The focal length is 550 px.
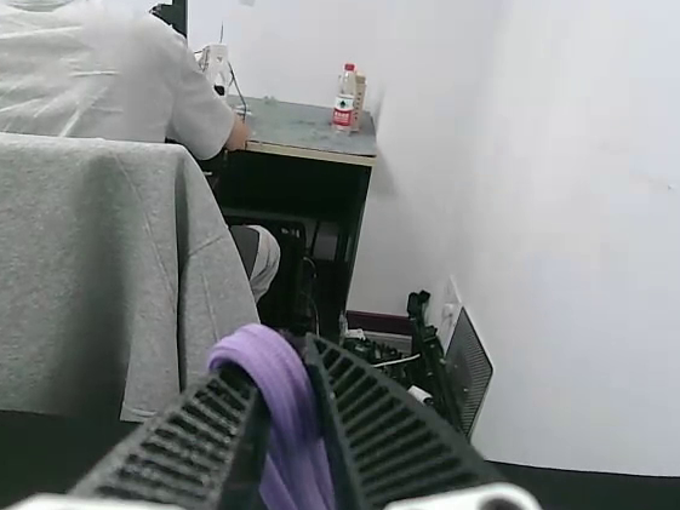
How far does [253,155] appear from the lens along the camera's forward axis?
1.792m

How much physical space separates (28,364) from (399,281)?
1409mm

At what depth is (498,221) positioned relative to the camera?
52.74 inches

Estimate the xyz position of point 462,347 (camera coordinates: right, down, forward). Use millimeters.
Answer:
(328, 247, 1482)

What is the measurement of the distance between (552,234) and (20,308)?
2.904 ft

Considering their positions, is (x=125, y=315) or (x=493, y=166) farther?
(x=493, y=166)

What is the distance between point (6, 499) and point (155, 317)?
0.240 metres

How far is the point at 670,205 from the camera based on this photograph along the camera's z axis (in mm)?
722

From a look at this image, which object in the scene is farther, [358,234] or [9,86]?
[358,234]

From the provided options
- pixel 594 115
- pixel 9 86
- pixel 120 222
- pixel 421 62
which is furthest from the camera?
pixel 421 62

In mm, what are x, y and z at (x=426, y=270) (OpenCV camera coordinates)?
(298, 55, 1905)

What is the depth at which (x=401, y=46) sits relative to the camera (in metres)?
1.661

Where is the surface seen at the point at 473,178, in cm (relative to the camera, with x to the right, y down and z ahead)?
(38.4, -22.0, 158.1)

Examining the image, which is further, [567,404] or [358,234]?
[358,234]

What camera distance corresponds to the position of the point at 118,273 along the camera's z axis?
2.110ft

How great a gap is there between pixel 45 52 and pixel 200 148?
30.6 centimetres

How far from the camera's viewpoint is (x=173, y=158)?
2.047 feet

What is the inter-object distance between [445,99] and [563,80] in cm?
61.1

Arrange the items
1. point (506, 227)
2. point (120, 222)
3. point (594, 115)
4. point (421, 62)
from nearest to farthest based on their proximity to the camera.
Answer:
point (120, 222)
point (594, 115)
point (506, 227)
point (421, 62)

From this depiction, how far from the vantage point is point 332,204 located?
1.926 metres

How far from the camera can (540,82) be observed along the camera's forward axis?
119.1 centimetres

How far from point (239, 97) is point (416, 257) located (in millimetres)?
791

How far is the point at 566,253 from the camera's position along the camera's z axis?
0.986 metres
